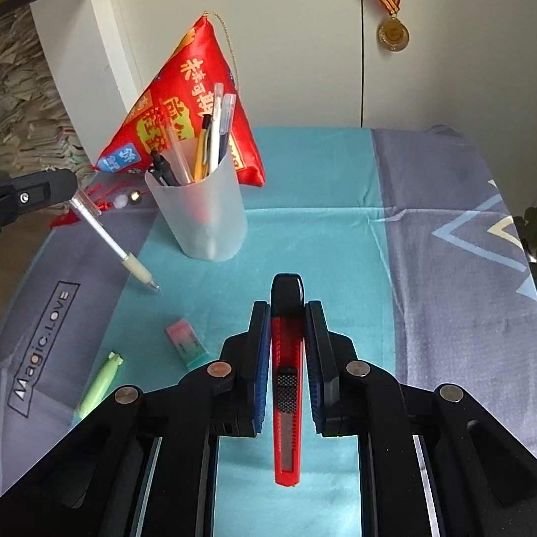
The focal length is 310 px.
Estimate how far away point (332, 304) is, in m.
0.241
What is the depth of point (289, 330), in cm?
10.9
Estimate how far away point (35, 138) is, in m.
0.872
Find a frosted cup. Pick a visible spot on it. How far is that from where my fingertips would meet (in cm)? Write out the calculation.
Where the fingertips would meet: pixel (288, 314), depth ≈ 12.9 cm
Frosted cup: pixel (204, 212), depth ≈ 23.8 cm
Ahead = object depth - fingertip depth = 23.8 - 12.9 = 10.9 cm
Right of the fingertips ≈ -6.6 cm
Down from the fingertips ≈ -5.1 cm
Distance = √(ahead² + right² + down²) = √(10.9² + (-6.6)² + (-5.1)²) = 13.7 cm
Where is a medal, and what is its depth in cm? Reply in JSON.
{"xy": [392, 36], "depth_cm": 45.4}
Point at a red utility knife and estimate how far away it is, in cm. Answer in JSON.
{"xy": [287, 329], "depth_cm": 10.9}
